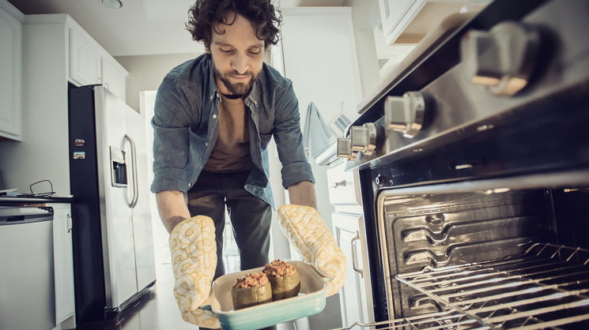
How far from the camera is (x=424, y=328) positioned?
2.37 ft

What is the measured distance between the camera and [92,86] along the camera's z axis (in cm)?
244

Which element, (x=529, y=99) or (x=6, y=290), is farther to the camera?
(x=6, y=290)

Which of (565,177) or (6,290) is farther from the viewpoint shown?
(6,290)

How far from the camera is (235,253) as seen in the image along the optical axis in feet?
14.5

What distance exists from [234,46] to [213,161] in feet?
1.48

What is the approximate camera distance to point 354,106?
8.99ft

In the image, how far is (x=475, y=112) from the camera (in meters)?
0.32

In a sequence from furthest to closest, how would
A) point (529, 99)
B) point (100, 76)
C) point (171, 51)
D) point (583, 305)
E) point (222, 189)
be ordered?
point (171, 51), point (100, 76), point (222, 189), point (583, 305), point (529, 99)

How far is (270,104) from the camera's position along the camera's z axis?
46.4 inches

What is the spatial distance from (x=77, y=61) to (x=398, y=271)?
3.36 m

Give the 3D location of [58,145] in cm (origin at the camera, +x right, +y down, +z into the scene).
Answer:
(-188, -15, 246)

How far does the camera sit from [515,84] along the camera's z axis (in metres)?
0.26

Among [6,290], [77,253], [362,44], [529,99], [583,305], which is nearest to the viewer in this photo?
[529,99]

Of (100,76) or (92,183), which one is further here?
(100,76)

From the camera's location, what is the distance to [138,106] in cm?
400

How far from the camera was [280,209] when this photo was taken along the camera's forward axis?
78cm

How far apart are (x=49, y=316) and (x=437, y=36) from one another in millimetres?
2530

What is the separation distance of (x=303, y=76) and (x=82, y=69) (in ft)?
6.99

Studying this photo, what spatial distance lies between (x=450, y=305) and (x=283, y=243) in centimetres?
324

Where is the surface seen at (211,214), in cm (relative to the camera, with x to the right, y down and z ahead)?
(-32, 19, 117)

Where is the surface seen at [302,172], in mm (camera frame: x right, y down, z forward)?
(29, 27, 1090)

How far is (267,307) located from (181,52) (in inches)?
170
